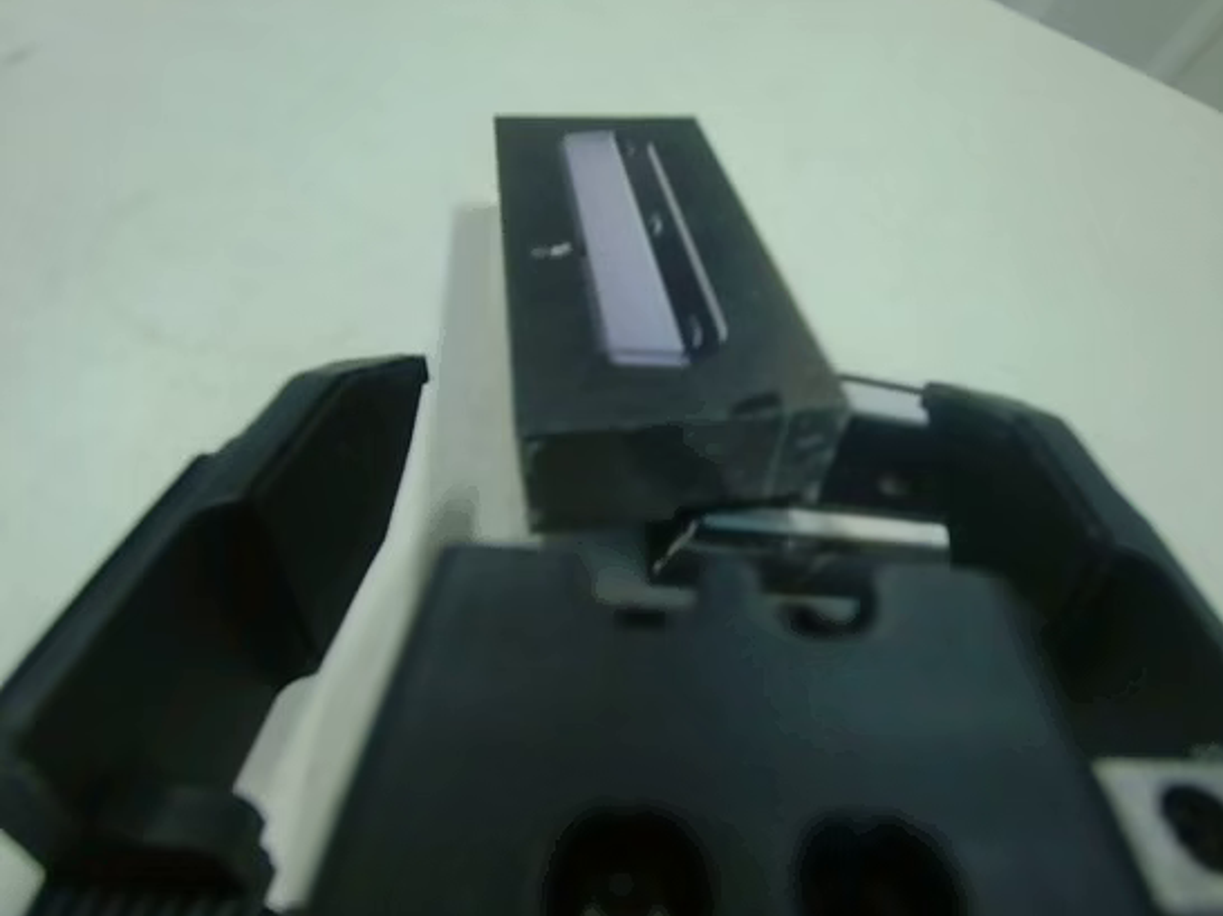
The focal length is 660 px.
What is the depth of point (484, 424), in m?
0.141
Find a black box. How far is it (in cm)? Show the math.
Location: (675, 384)
Edges: (508, 324), (794, 306)
Span in the image = √((794 − 508)² + (324 − 306)²) = 287 px
Physical span ≈ 5.1 cm
Distance from the camera = focal length × physical span ÷ span in the image = 660 × 5.1 ÷ 287 = 11.7 cm
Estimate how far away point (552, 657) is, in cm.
5.0
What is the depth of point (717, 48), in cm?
29.7
